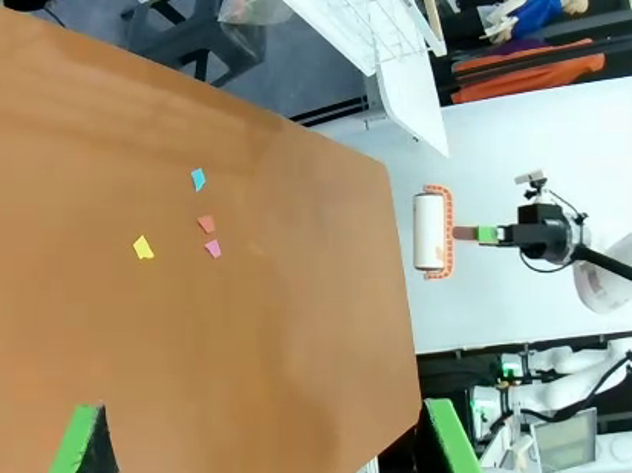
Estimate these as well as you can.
What's the biggest dimension of the lint roller seen at x=433, y=204? Tell me briefly.
Approximately 5.1 inches.
From this photo, how wide is the lint roller seen at x=433, y=204? Tell me briefly.
Close to 2.2 inches.
Need depth of the lint roller seen at x=433, y=204 from the camera. Answer in a sentence.
The camera is 29.2 inches from the lint roller seen at x=433, y=204.
